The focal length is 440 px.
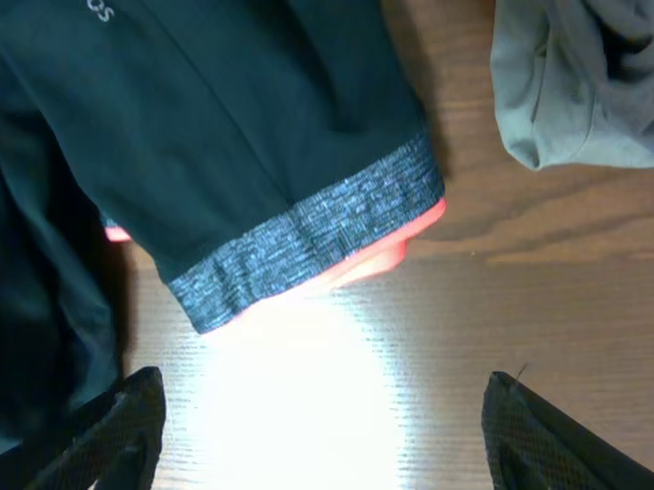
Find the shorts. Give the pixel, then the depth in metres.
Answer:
(613,82), 0.158 metres

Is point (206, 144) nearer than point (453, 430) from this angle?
Yes

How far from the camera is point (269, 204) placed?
0.214 m

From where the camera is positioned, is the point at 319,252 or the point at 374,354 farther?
the point at 374,354

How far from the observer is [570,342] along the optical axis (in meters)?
0.254

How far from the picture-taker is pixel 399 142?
8.12 inches

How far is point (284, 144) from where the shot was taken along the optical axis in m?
0.207

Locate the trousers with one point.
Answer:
(206,110)

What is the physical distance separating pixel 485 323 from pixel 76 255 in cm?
24.0

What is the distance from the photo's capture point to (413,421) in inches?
10.84

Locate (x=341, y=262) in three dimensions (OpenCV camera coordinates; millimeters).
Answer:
(7, 8, 221)

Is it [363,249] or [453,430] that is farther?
[453,430]

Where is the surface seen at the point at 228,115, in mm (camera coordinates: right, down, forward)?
(-46, -61, 206)

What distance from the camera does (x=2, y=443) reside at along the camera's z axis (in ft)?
0.850

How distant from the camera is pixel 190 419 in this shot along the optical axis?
29.4cm

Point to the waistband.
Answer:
(316, 233)

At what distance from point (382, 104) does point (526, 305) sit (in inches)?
5.59

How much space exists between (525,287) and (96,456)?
236 mm

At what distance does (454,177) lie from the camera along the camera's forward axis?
9.64 inches

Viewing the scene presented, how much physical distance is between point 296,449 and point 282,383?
0.157 ft
